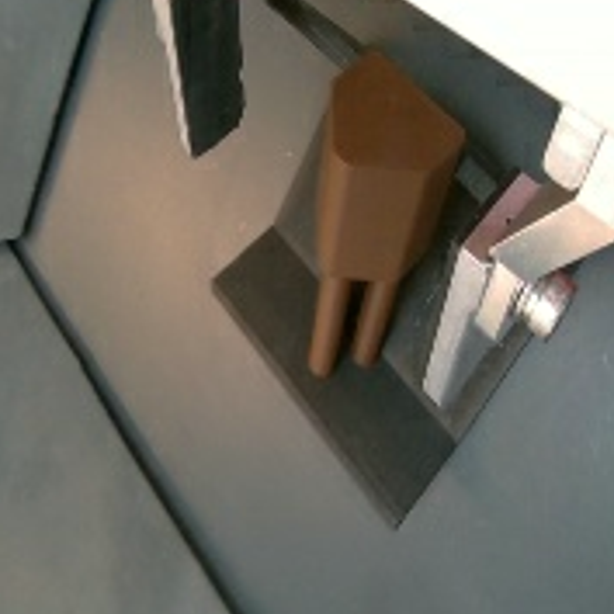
### Which is farther out, the spot at pixel (19, 525) or the spot at pixel (483, 435)?
the spot at pixel (19, 525)

### Which is farther out, the spot at pixel (476, 157) or the spot at pixel (43, 539)?
the spot at pixel (43, 539)

### Which is farther out, the spot at pixel (525, 150) or the spot at pixel (119, 501)?
the spot at pixel (119, 501)

### Find the real distance, not the image one, between the spot at pixel (119, 501) and the spot at pixel (19, 525). I need it in meters.
0.061 metres

### Is the spot at pixel (261, 379) less than 0.6 metres out from the lens? Answer yes or no.
yes

### Checking: how far is the spot at pixel (261, 379) from the spot at pixel (483, 435) in meters?
0.117 metres

